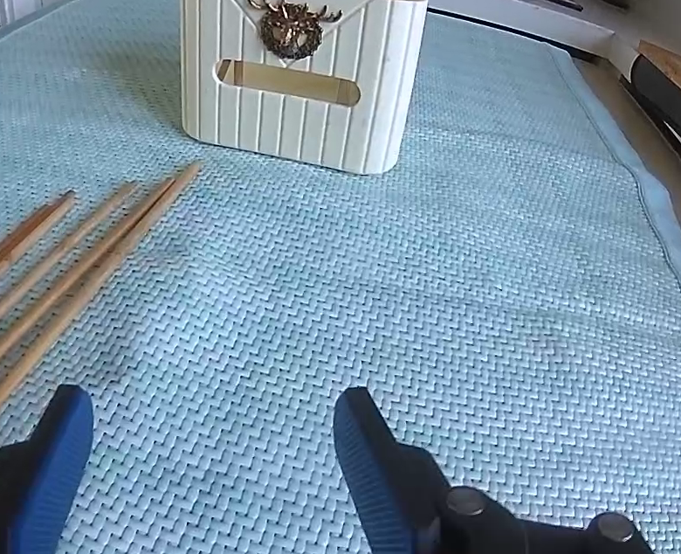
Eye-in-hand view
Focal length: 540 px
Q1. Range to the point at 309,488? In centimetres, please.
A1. The camera is 19.5 centimetres from the point at 309,488.

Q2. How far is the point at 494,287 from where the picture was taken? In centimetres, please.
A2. Looks like 30.4 centimetres.

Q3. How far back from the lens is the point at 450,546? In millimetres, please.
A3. Somewhere near 76 millimetres.

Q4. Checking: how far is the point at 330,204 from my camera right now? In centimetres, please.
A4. Somewhere near 32.6 centimetres.

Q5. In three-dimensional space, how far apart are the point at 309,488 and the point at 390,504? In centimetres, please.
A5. ~12.1 centimetres

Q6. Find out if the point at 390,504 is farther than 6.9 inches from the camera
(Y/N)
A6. N.

